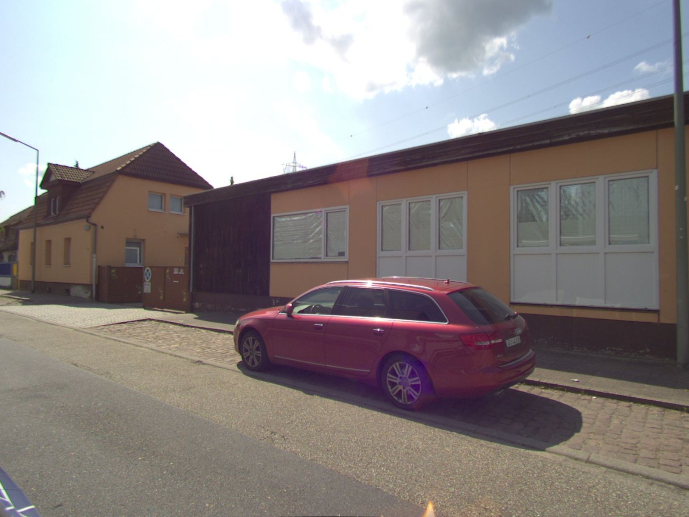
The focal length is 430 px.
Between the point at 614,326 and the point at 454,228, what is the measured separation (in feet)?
10.7

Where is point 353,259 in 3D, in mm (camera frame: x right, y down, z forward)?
(223, 25, 10550)

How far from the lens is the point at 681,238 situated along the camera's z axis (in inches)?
251

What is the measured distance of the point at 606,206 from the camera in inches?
287

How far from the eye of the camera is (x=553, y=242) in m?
7.79

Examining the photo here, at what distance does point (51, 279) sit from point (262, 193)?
18.3 meters

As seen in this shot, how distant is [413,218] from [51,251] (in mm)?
22788

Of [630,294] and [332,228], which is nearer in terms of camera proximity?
[630,294]

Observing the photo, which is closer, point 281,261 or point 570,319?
point 570,319

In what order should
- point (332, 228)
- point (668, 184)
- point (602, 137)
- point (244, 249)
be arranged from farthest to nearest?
point (244, 249) > point (332, 228) > point (602, 137) > point (668, 184)

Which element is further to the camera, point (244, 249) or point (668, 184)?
point (244, 249)

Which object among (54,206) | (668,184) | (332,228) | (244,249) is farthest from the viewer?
(54,206)

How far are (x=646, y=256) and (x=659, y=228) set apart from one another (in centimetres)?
45

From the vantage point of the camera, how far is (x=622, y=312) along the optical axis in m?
7.12

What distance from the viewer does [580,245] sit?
7.51m

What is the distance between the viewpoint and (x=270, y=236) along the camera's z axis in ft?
41.0

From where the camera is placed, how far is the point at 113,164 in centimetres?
2247

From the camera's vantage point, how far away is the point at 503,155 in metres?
8.38

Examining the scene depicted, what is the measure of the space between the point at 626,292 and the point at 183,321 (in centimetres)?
1001

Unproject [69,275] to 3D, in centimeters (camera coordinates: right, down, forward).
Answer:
(-1429, 85, 2190)

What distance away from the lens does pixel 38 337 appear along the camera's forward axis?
8.82 m

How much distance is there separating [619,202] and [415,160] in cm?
393

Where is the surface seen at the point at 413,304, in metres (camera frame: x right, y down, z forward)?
(0.83, 0.54, 5.21)
